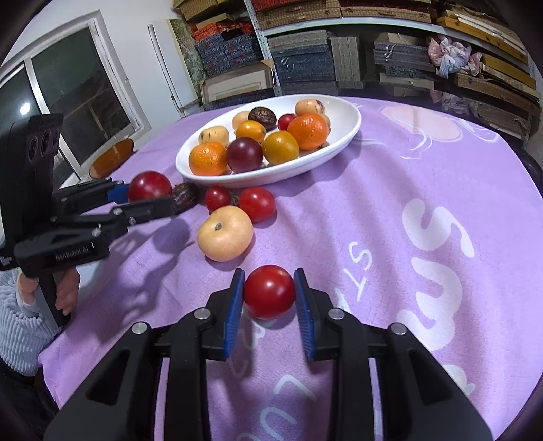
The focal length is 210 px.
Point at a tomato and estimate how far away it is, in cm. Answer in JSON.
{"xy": [269, 292], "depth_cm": 10.4}
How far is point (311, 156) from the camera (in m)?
0.170
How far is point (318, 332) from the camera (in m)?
0.069
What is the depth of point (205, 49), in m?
1.193
